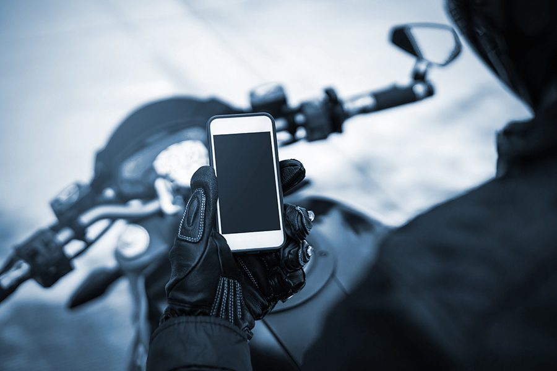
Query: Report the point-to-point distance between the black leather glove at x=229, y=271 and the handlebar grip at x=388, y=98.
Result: 382 mm
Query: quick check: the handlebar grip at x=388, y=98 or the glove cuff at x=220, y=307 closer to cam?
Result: the glove cuff
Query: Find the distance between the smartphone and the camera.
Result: 720 mm
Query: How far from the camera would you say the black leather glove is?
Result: 672 mm
